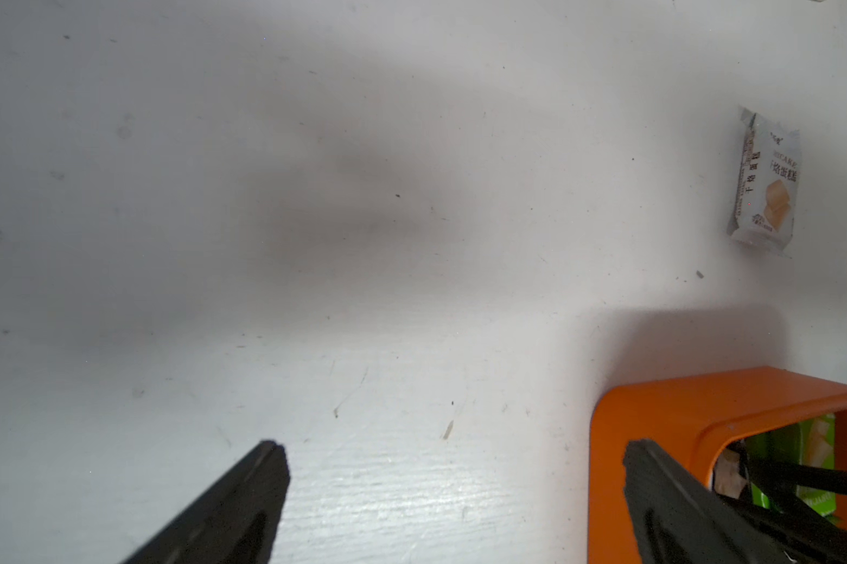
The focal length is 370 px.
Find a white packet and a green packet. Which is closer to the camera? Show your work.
White packet: pixel (769, 170), depth ~ 24.6 cm
Green packet: pixel (802, 443), depth ~ 22.1 cm
Comparison: 22.1 < 24.6
Answer: green packet
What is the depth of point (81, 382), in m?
0.118
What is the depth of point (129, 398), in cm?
12.2
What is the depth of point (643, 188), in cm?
21.8
